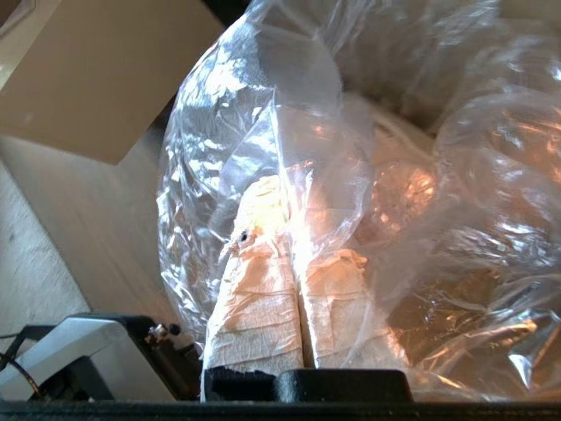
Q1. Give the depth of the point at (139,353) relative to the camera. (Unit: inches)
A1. About 23.5 in from the camera.

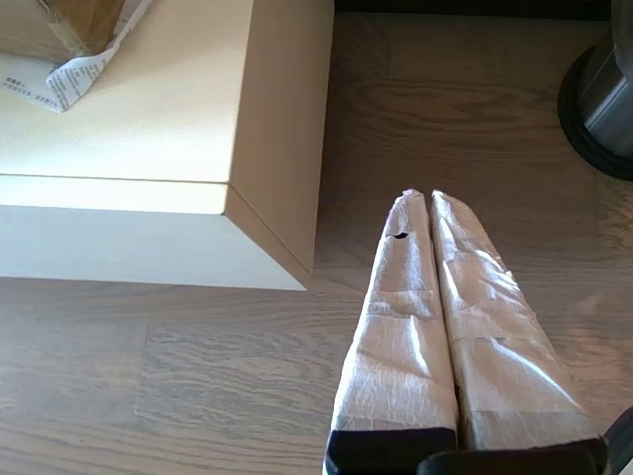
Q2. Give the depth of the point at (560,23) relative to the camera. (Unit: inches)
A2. About 30.2 in from the camera.

